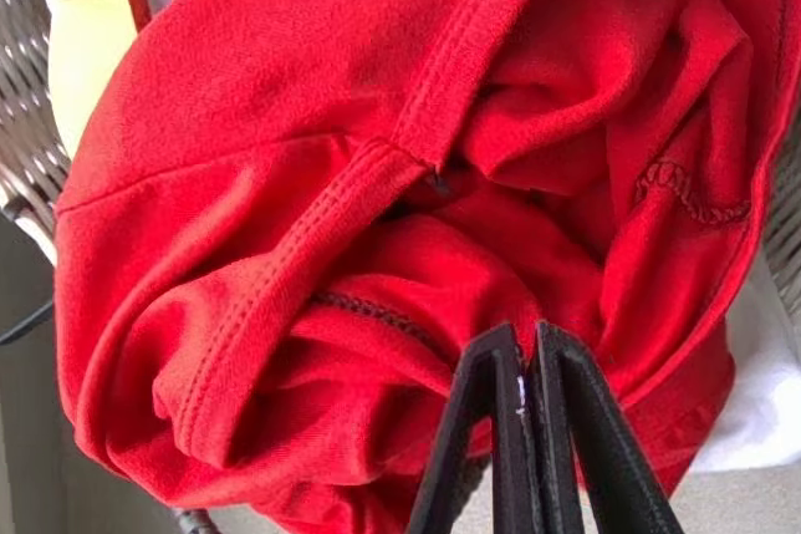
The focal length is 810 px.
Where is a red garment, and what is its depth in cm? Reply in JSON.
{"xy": [302, 248], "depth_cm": 19.4}
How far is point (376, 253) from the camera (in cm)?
20.4
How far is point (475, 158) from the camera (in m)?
0.20
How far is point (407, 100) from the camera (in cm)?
19.9
